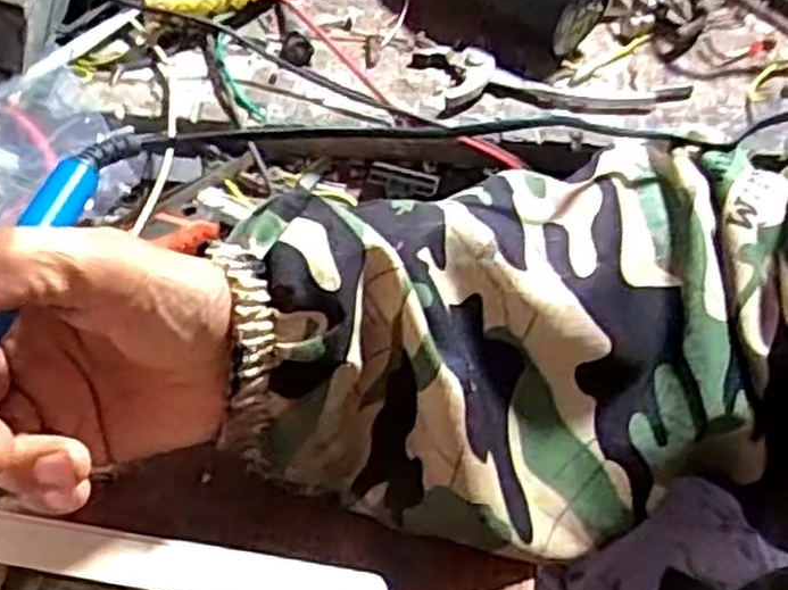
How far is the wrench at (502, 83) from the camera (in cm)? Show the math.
Opposite edges: (446, 90), (692, 90)
Real size across the view ≈ 13.5 cm
Apparent size = 692 - 446 = 246 px
Focal length ≈ 880 px
Distance from the camera = focal length * real size / apparent size = 880 * 13.5 / 246 = 48.3 cm
